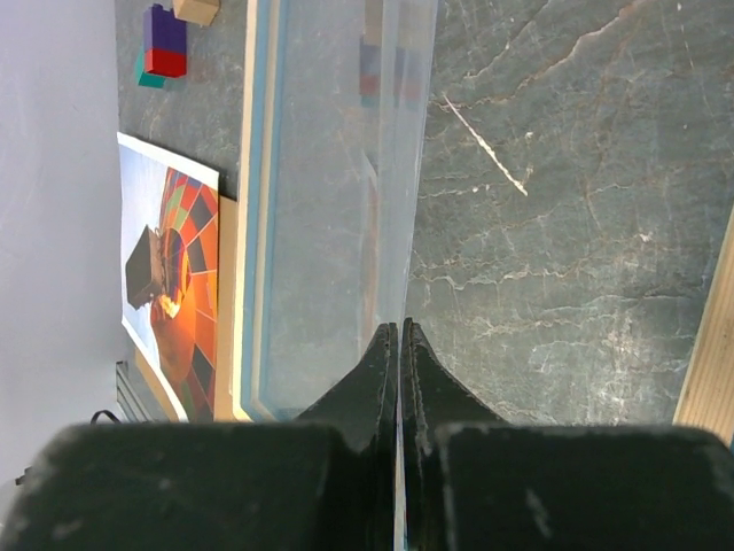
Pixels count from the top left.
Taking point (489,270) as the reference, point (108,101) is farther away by six hundred nine millimetres.
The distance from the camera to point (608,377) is one hundred seventy-five millimetres.
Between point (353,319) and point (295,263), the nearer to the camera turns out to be point (353,319).
